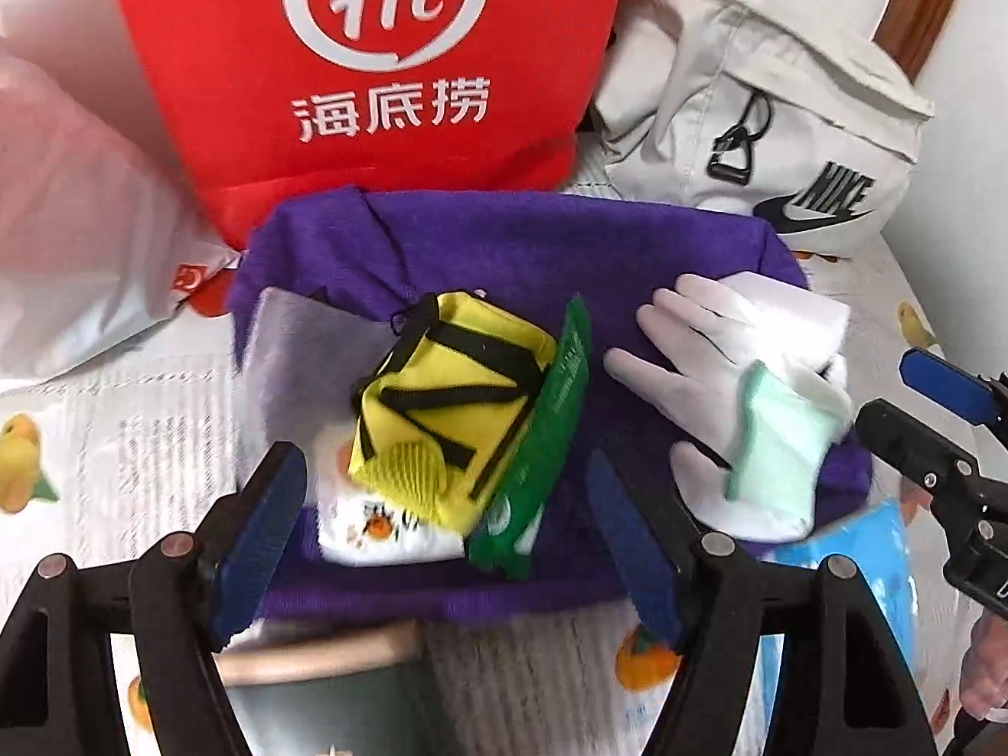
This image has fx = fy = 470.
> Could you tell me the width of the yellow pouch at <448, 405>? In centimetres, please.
Something like 6.8 cm.
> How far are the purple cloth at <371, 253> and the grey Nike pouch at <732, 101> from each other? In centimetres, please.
That's roughly 23.2 cm.
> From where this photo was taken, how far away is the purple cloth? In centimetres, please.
Around 24.8 cm.
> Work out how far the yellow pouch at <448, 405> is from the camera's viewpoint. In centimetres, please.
It's roughly 19.7 cm from the lens.
